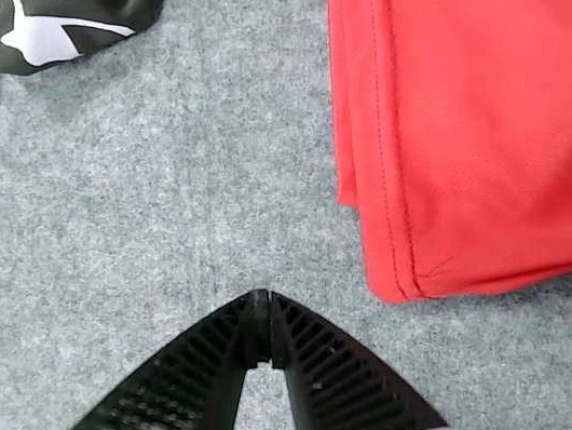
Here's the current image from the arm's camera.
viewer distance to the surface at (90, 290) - 0.235 meters
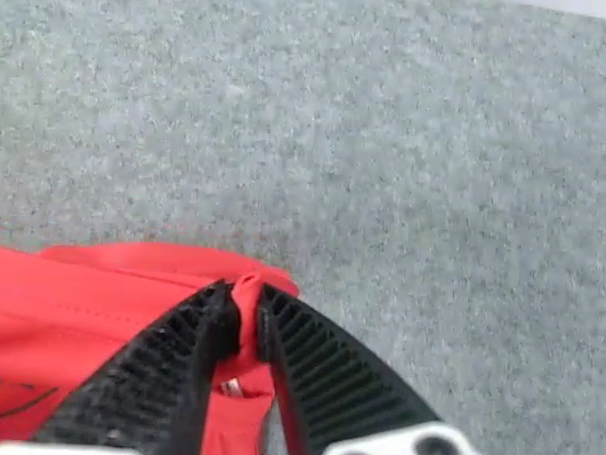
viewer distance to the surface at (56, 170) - 0.317 meters
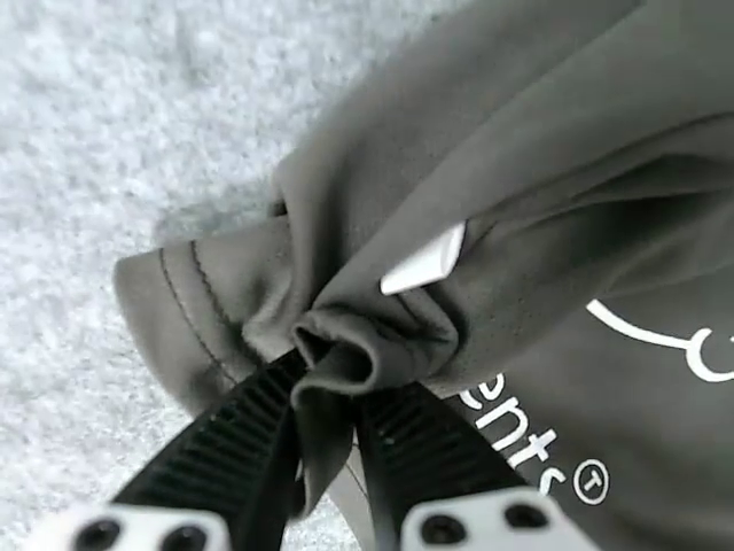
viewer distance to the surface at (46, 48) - 0.112 meters
